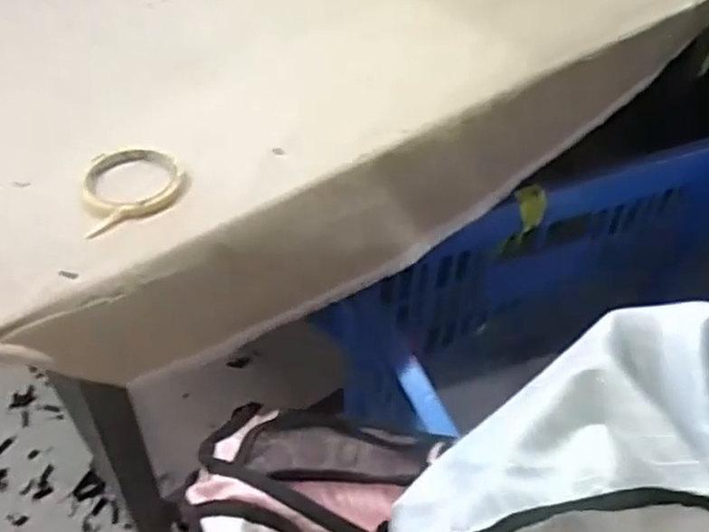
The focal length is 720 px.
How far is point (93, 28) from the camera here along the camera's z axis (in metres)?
0.869

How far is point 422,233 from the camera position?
0.734m

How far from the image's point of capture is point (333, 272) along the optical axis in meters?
0.674

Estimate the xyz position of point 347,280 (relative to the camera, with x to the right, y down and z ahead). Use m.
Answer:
(-0.007, 0.014, 0.693)

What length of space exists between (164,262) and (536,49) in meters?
0.565

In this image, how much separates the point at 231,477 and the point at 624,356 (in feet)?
0.880

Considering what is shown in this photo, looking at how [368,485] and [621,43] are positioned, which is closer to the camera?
[368,485]

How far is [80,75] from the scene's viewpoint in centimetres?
79.7

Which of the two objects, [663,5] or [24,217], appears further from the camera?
[663,5]

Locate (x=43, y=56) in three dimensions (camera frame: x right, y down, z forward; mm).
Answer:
(-353, -238, 813)

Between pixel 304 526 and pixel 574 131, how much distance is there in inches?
24.64

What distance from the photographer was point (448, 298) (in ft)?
3.206

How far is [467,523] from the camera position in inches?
14.73

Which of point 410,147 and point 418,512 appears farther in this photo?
point 410,147

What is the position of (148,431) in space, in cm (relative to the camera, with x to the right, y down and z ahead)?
(-37.7, 30.2, 131.2)

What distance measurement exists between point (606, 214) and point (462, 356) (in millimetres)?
314

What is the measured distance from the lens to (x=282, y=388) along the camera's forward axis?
1.445 m

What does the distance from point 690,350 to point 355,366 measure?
61.2cm

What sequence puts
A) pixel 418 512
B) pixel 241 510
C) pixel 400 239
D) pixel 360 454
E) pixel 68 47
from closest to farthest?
pixel 418 512 → pixel 241 510 → pixel 360 454 → pixel 400 239 → pixel 68 47

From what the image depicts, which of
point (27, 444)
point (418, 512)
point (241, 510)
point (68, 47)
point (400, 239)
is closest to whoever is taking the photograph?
point (418, 512)

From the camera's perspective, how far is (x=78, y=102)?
759 millimetres

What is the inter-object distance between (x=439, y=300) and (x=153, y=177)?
45.0 cm

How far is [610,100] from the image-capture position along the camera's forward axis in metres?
0.922
